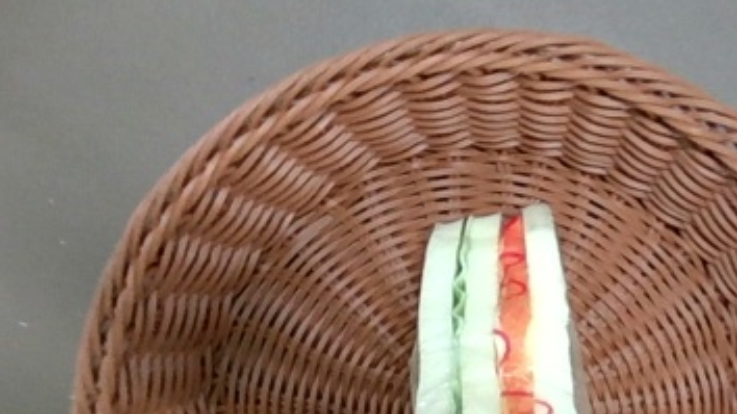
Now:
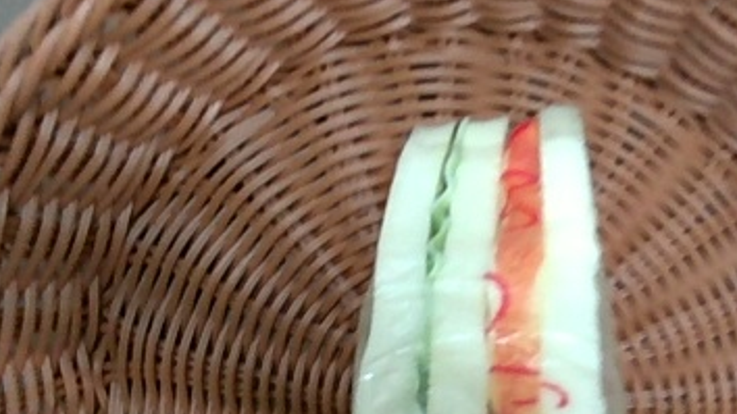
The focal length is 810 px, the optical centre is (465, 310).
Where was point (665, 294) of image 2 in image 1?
[623, 329]
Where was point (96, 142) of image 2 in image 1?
[212, 251]
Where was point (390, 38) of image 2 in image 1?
[412, 159]
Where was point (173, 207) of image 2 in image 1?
[262, 289]
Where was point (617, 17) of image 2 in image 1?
[572, 138]
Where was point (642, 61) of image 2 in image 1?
[593, 164]
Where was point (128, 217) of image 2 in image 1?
[230, 299]
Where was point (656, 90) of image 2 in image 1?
[606, 182]
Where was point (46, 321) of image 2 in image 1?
[179, 379]
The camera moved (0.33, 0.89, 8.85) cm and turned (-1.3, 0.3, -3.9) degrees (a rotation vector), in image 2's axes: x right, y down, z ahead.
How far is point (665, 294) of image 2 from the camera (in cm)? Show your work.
Same point in image 1: (623, 329)
Lens distortion: small
With the camera's turn undone = (623, 329) rotated by (1.3, -0.3, 3.9) degrees = (618, 321)
Shift in x = 618 - 665 = -47 px
Pixels from centre = 618 - 465 = 153 px
Depth = (focal length * move right - pixels from centre * move ahead) / shift = (810 * 0.33 - 153 * 8.85) / (-47) = (267.3 - 1354.05) / (-47) = -1086.75 / (-47) = 23.1 cm
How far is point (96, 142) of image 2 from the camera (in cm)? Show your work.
Same point in image 1: (212, 251)
Lens distortion: small
With the camera's turn undone = (212, 251) rotated by (1.3, -0.3, 3.9) degrees = (212, 215)
Shift in x = 212 - 96 = 116 px
Pixels from centre = 212 - 465 = -253 px
Depth = (focal length * move right - pixels from centre * move ahead) / shift = (810 * 0.33 - (-253) * 8.85) / 116 = (267.3 - (-2239.05)) / 116 = 2506.35 / 116 = 21.6 cm
